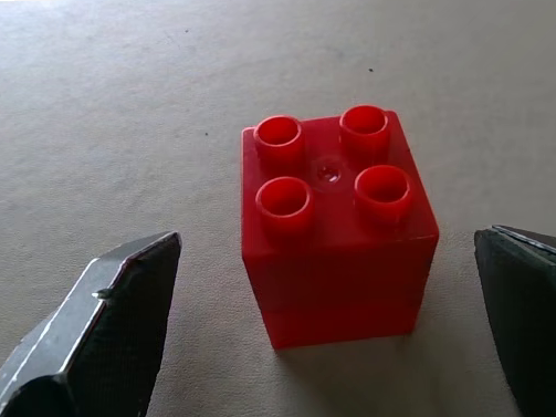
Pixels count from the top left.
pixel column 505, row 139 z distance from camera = 13 centimeters
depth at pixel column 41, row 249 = 12 centimeters
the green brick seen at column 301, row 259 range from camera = not visible
